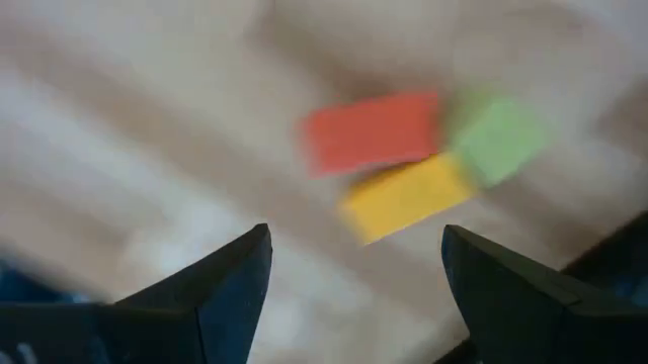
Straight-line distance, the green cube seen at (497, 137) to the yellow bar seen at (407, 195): 2.1 in.
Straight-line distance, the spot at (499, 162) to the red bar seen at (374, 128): 2.7 in.
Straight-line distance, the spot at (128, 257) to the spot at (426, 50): 8.6 in.
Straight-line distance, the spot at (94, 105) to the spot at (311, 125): 4.6 in.
